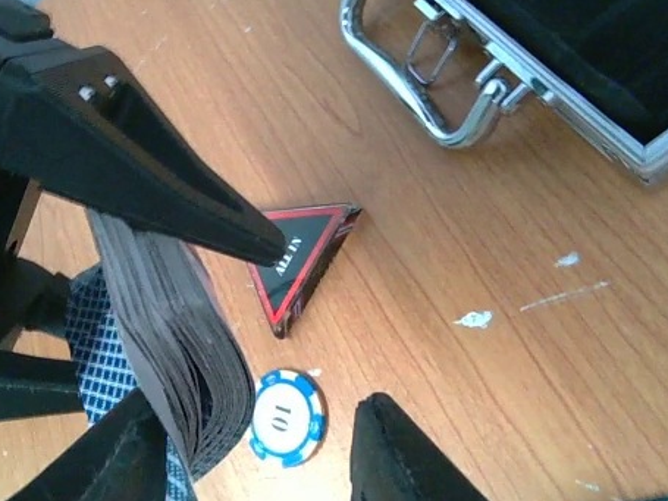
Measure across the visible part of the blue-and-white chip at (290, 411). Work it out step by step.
Real size ~ 3.7 cm
Edges: (281, 462), (298, 373)
Apparent size = sqrt((298 - 281)**2 + (462 - 373)**2) = 91 px
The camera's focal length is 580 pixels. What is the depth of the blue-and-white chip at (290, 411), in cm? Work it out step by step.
Depth = focal length * real size / apparent size = 580 * 3.7 / 91 = 23.6 cm
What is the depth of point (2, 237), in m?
0.17
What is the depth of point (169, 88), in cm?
35.7
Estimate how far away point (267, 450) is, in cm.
24.5
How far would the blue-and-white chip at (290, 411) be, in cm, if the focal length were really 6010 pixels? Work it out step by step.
Depth = focal length * real size / apparent size = 6010 * 3.7 / 91 = 244.4 cm
